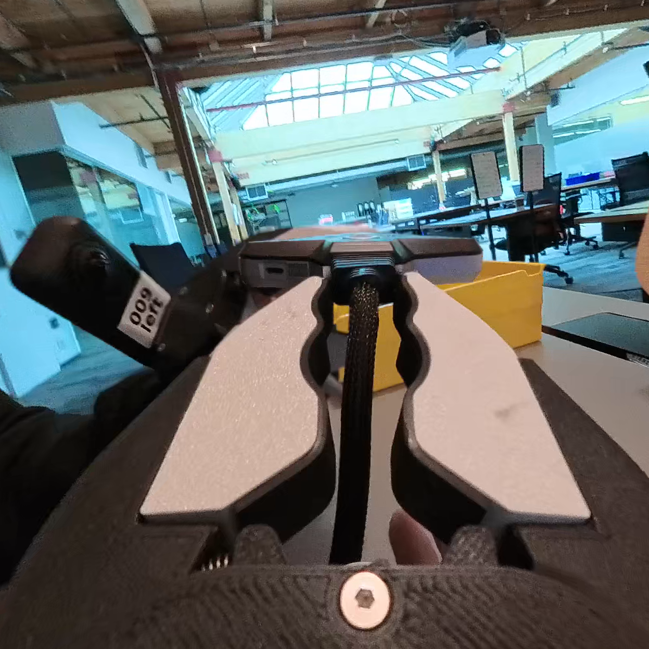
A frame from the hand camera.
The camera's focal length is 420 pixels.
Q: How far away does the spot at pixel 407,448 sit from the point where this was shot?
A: approximately 7.3 cm
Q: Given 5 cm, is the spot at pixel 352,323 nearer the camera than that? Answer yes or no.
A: no
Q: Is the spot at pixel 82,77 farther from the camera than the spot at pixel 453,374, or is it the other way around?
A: the spot at pixel 82,77
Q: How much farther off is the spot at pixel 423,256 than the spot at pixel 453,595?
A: approximately 10.0 cm
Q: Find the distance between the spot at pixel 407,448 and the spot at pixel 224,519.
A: approximately 3.1 cm
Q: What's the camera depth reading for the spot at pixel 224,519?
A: approximately 6.6 cm
